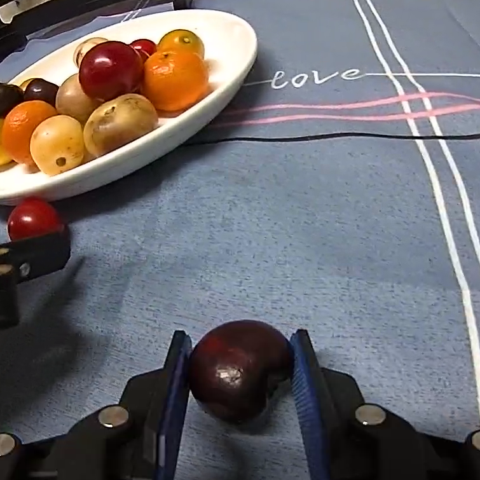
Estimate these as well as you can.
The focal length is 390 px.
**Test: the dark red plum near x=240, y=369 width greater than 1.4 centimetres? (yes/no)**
Yes.

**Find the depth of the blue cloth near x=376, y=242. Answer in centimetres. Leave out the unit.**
16.0

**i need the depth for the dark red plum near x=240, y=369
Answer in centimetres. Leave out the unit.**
10.3

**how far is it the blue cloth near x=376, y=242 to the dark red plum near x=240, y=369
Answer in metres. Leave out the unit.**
0.088

